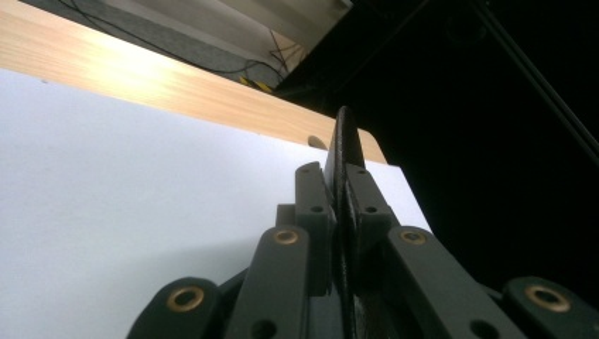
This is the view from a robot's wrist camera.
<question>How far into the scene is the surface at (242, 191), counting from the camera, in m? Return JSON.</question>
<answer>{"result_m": 0.302}</answer>
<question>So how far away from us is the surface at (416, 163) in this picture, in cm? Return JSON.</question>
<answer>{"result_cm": 135.5}</answer>
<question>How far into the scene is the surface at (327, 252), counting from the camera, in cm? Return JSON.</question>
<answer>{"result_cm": 7.9}</answer>
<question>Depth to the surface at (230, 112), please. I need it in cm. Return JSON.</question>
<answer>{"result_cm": 39.1}</answer>
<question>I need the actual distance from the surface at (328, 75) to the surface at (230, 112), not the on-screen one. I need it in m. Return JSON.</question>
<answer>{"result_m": 1.237}</answer>
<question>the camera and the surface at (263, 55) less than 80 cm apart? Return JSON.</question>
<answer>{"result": false}</answer>
